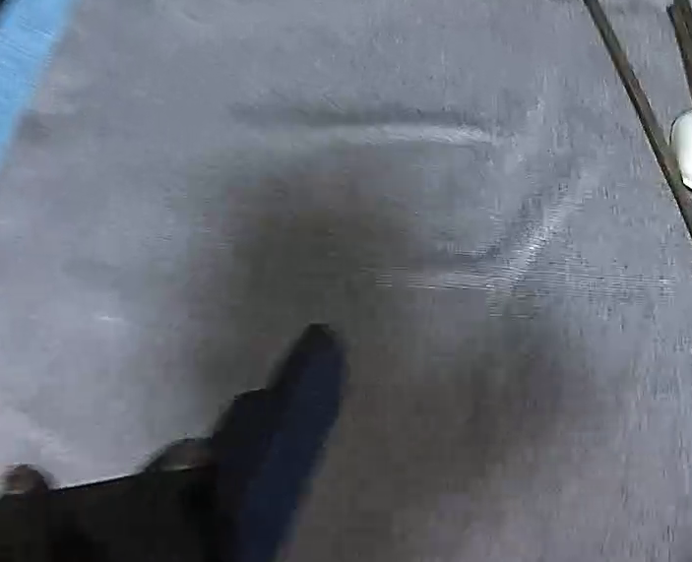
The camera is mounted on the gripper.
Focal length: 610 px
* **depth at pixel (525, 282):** 222 mm
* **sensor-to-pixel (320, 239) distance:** 234 mm
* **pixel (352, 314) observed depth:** 223 mm
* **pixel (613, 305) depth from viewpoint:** 216 mm
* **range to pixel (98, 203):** 246 mm
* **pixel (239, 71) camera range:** 269 mm
